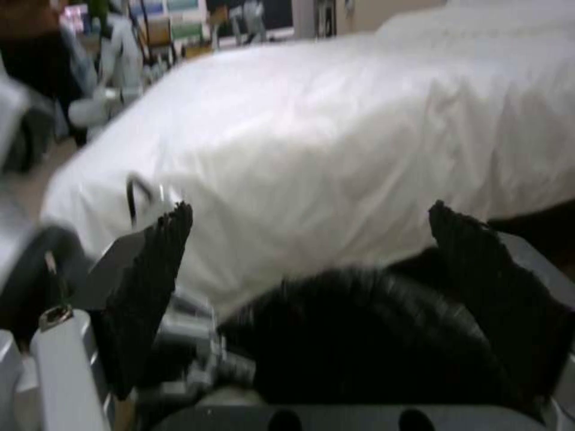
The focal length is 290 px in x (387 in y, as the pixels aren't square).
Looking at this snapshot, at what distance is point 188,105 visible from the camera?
0.655 meters

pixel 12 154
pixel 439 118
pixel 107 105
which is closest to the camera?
pixel 12 154

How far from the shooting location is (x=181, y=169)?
1.490ft

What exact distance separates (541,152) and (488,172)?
112mm

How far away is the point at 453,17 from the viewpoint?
131.3 centimetres

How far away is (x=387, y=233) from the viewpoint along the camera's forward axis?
0.553m

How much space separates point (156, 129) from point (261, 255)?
275 millimetres

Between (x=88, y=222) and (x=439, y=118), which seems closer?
(x=88, y=222)

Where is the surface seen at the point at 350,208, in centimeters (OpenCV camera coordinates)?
(10.7, -1.1, 51.5)

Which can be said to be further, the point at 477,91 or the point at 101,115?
the point at 101,115

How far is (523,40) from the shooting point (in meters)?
0.755

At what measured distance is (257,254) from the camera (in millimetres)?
491

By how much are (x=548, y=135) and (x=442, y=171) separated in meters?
0.214

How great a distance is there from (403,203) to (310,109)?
215 mm

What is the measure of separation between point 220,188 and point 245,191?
0.039 meters

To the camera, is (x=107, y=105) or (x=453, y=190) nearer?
(x=453, y=190)

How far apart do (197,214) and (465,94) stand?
19.56 inches

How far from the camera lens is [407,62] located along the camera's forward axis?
0.655 meters

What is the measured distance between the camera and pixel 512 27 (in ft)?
3.127

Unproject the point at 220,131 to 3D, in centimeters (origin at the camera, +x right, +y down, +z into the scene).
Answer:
(-11.7, -10.8, 49.5)

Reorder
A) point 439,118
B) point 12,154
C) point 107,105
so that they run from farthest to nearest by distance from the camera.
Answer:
1. point 107,105
2. point 439,118
3. point 12,154

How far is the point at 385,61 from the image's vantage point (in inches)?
28.59

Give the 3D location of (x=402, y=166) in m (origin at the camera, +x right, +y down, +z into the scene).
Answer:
(0.202, -0.067, 0.517)
